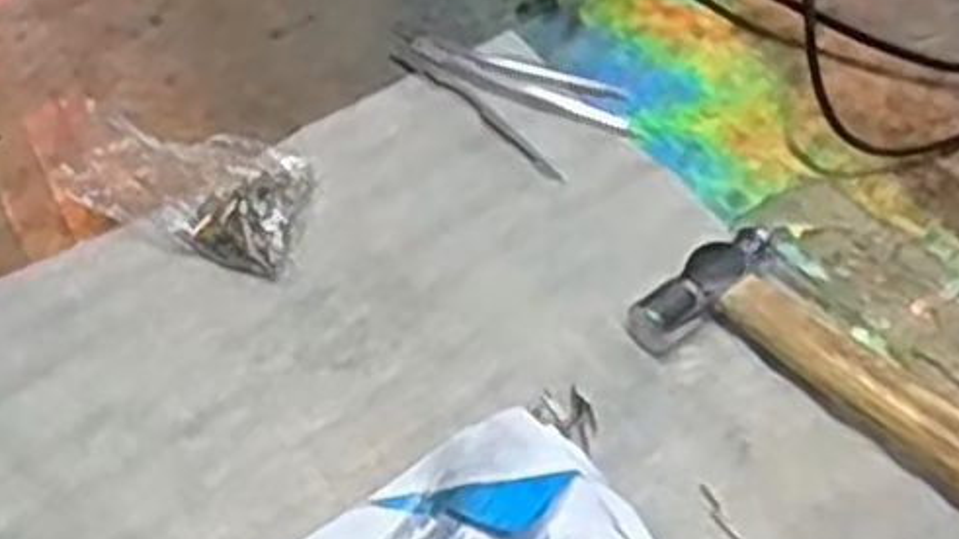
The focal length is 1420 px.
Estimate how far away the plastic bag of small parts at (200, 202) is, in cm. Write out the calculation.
Endpoints: (59, 163), (295, 246)
Actual size ≈ 9.8 cm
Size in pixels = √((295 - 59)² + (246 - 163)²) = 250 px
Distance from the camera = focal length × actual size / size in pixels = 1420 × 9.8 / 250 = 55.7 cm
